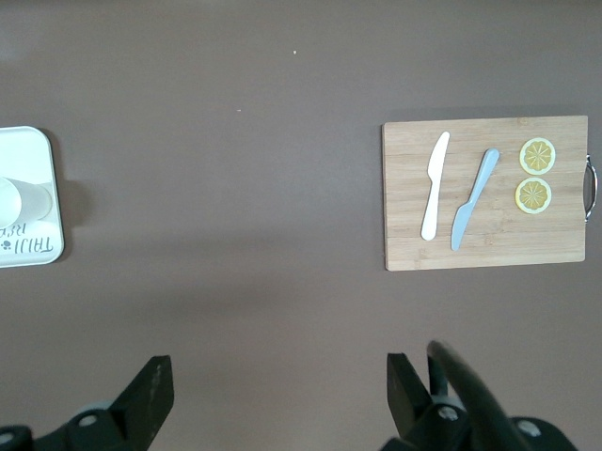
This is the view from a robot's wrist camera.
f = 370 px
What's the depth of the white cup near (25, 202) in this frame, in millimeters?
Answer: 520 mm
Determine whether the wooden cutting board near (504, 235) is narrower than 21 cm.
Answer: nope
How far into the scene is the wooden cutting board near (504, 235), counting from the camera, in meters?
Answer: 0.591 m
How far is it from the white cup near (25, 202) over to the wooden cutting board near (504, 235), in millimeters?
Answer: 735 mm
